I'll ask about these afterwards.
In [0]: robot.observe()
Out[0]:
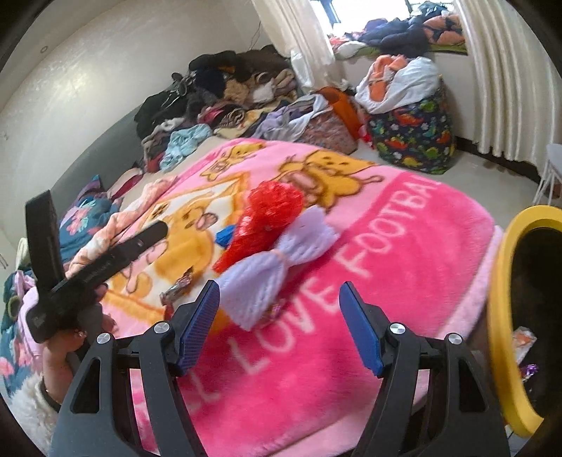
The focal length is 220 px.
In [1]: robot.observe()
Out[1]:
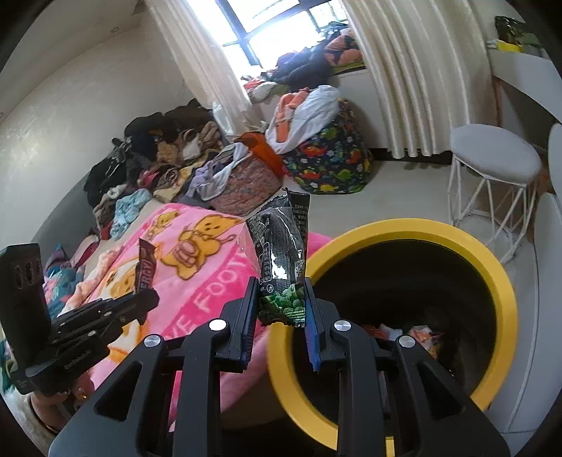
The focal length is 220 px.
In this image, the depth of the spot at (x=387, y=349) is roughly 2.8 inches.
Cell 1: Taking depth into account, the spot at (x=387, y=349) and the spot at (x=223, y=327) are 2.6 inches apart.
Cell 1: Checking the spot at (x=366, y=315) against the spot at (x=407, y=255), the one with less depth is the spot at (x=407, y=255).
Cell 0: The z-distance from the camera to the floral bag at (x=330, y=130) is 49.4 inches.
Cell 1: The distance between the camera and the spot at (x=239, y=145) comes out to 59.0 inches.
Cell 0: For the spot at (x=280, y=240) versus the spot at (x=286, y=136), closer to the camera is the spot at (x=280, y=240).
